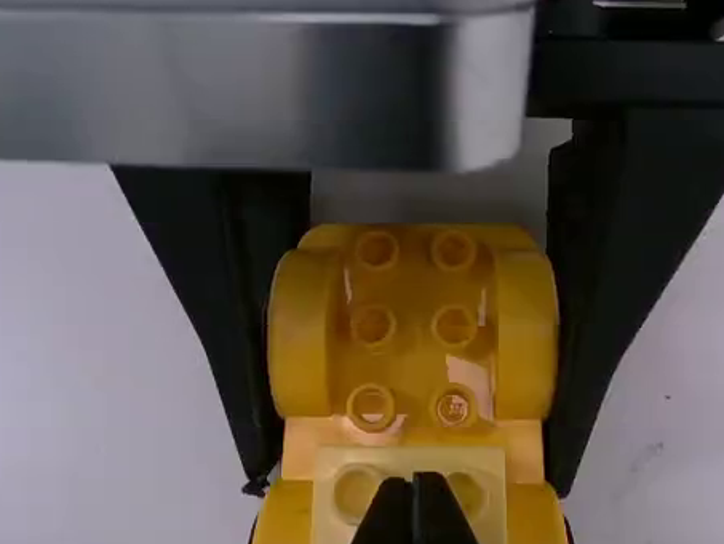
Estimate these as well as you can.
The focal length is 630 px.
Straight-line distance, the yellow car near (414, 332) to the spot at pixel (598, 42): 5.3 cm.
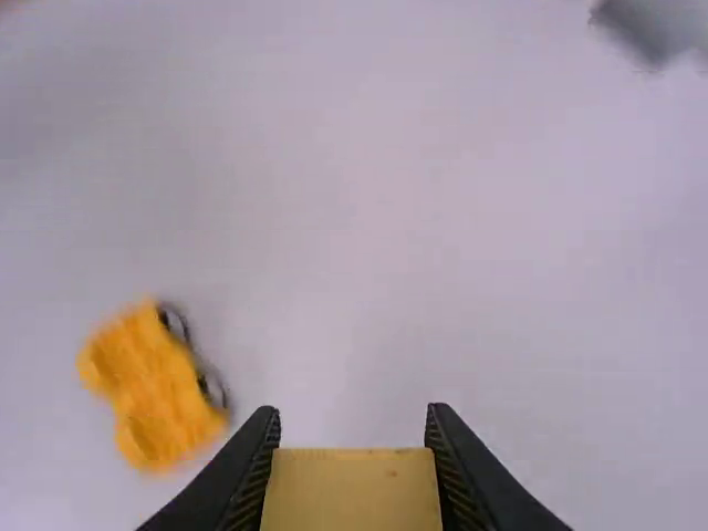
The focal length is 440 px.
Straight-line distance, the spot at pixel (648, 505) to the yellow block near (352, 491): 26.0 cm.
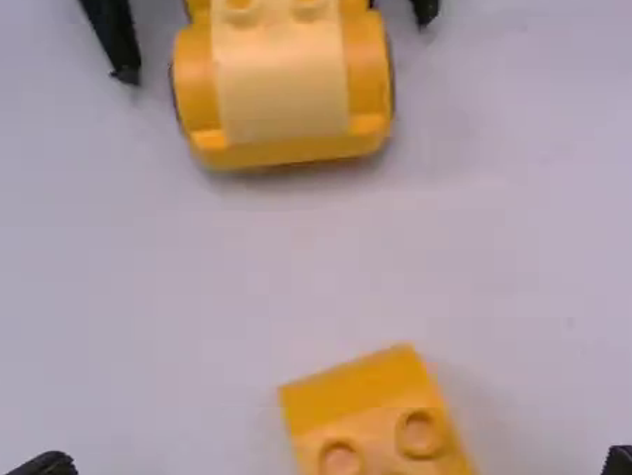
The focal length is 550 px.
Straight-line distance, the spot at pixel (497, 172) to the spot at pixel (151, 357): 10.8 cm.
